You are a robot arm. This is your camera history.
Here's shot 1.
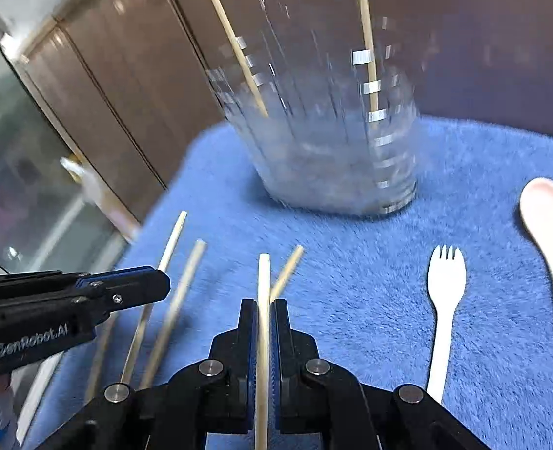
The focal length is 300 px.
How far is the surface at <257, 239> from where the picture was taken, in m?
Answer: 0.262 m
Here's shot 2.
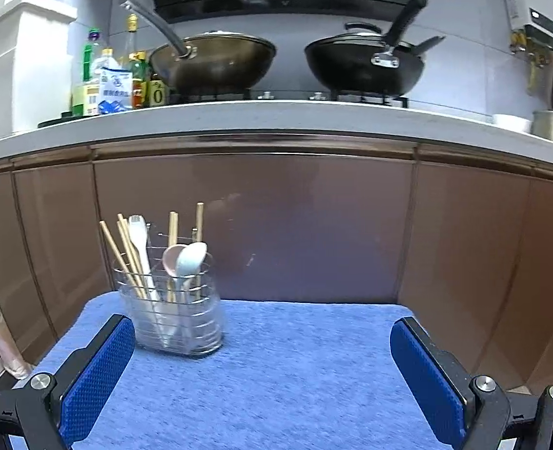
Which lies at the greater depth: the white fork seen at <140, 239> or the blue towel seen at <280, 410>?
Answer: The white fork
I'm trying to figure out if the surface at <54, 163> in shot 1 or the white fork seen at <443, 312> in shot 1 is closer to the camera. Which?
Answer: The white fork seen at <443, 312> in shot 1
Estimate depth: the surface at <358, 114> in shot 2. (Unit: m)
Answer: 0.415 m
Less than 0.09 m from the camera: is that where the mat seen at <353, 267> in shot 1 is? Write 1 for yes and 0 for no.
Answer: 0
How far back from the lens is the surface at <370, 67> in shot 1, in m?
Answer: 0.159 m
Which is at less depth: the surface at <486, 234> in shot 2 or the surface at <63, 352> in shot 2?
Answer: The surface at <63, 352> in shot 2
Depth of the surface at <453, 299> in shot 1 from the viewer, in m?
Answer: 0.172 m
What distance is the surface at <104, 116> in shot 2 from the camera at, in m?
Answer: 0.429 m
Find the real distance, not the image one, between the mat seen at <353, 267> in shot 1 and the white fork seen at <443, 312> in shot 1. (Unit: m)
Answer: 0.076 m
